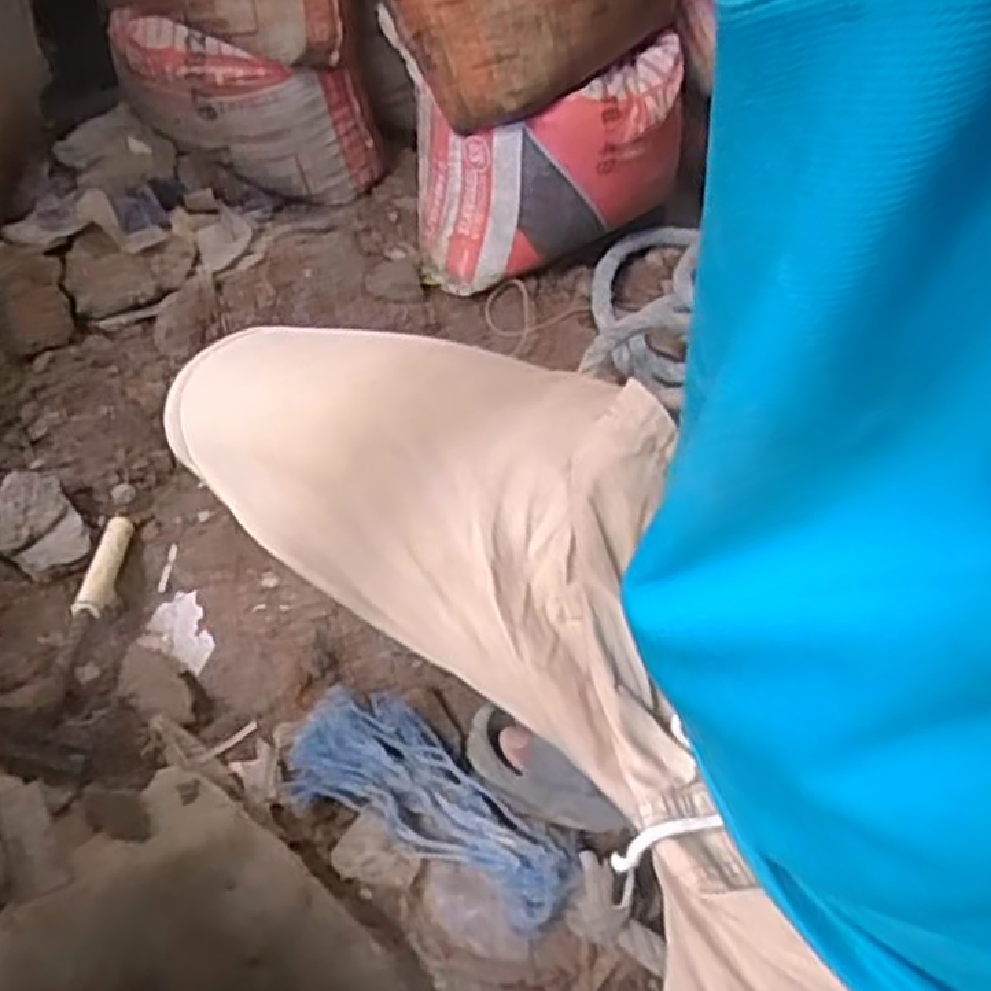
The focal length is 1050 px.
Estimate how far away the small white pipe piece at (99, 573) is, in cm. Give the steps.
Edges: (128, 517), (88, 614)
Physical span ≈ 10.2 cm
Span in the image = √((128 - 88)² + (614 - 517)²) = 105 px
Depth = focal length · physical span / span in the image = 1050 · 10.2 / 105 = 102.0 cm
